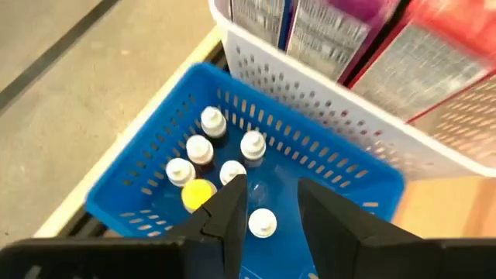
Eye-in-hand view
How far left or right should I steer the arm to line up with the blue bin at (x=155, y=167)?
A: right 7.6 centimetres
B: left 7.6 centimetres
B: left 7.6 centimetres
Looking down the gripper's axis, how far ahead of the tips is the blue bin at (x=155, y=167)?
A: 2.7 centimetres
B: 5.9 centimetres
B: 5.9 centimetres
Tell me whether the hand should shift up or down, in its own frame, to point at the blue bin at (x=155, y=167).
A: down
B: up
A: down
